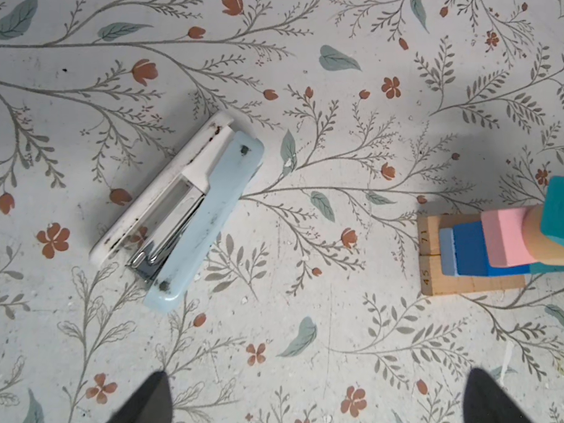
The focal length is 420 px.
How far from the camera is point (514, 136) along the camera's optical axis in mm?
316

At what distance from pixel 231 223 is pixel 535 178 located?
0.789ft

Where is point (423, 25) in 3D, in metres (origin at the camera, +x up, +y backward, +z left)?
(0.139, -0.309, -0.113)

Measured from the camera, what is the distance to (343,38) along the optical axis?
0.963ft

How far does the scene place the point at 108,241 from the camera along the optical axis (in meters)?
0.223

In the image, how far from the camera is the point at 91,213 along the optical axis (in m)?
0.250

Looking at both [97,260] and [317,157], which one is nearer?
[97,260]

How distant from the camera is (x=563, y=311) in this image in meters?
0.310

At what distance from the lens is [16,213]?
24.3 cm

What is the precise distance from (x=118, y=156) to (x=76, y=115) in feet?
0.107

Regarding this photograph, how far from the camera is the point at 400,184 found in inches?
11.50

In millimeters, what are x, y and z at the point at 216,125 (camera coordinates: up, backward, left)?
(47, -239, 37)

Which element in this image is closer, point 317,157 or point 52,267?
point 52,267

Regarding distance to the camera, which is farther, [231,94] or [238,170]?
[231,94]

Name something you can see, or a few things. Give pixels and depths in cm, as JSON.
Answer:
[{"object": "pale blue stapler", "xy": [185, 221], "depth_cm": 23.4}]

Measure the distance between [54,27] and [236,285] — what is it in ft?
0.603

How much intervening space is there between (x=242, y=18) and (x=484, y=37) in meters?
0.200

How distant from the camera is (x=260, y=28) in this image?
281 millimetres
